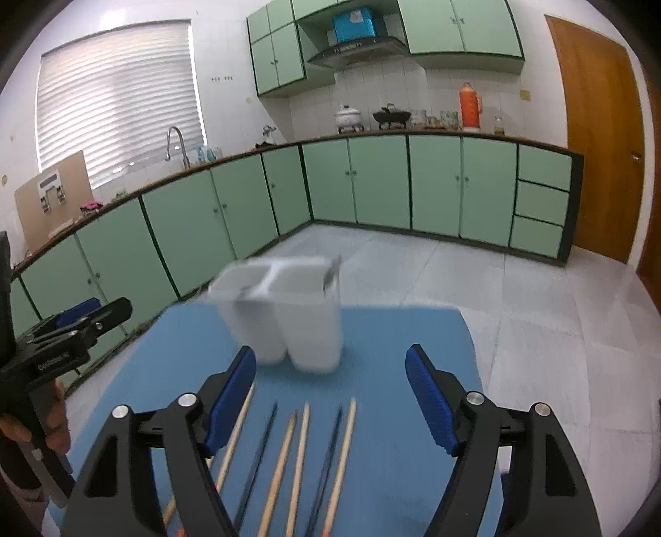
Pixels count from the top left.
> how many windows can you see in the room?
there is one window.
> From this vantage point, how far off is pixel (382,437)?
From the lens, pixel (382,437) is about 22.3 centimetres away.
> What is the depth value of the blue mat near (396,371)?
The blue mat near (396,371) appears at a camera distance of 29.5 centimetres.
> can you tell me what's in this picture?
it's a kitchen with a curved run of cabinets, seen over a blue surface holding a white two-part container and a row of thin sticks, with black gripper jaws in the foreground.
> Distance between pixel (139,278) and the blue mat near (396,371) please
Between pixel (139,278) and the blue mat near (396,371), the distance is 146.3 centimetres.
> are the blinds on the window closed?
yes, the blinds are closed.
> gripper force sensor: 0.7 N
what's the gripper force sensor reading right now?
the gripper force sensor reads 0.7 N.
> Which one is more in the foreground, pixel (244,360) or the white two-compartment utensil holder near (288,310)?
In the comparison between pixel (244,360) and the white two-compartment utensil holder near (288,310), the closer to the camera is pixel (244,360).
